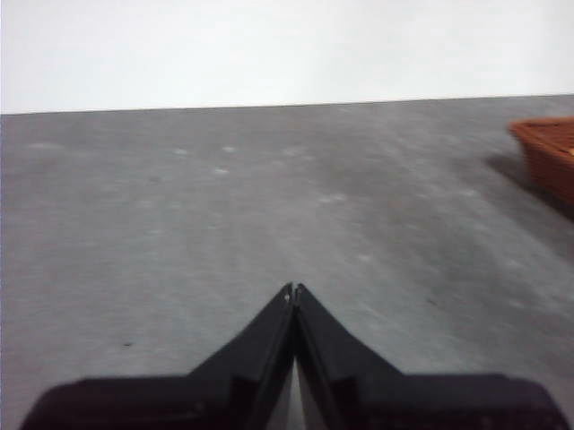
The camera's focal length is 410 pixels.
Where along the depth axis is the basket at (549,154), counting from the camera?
42.6 centimetres.
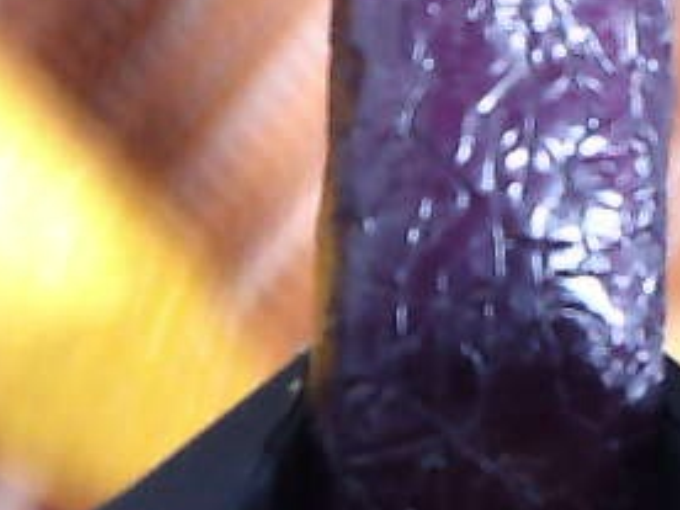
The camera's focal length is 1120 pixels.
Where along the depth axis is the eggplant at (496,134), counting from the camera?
9.2 centimetres.
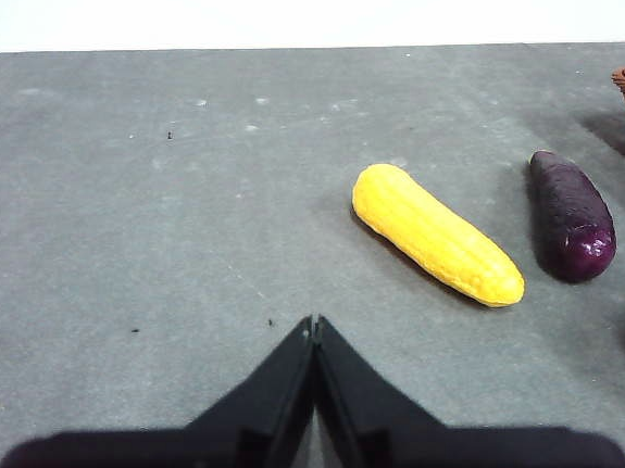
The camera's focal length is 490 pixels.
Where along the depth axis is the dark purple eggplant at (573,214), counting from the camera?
31.2 centimetres.
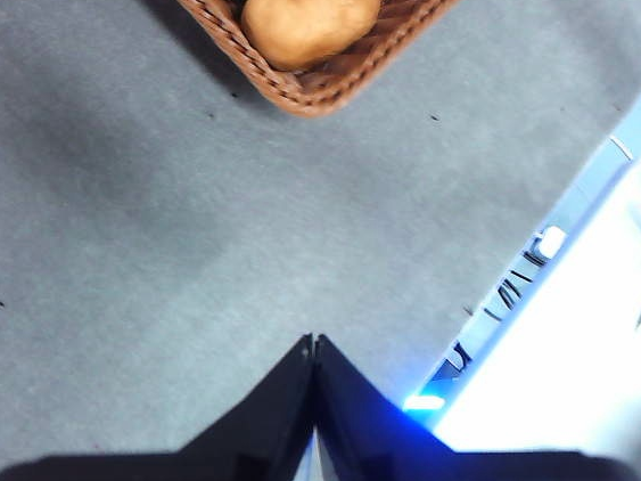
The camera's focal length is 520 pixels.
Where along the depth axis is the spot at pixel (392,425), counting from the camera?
8.5 centimetres.
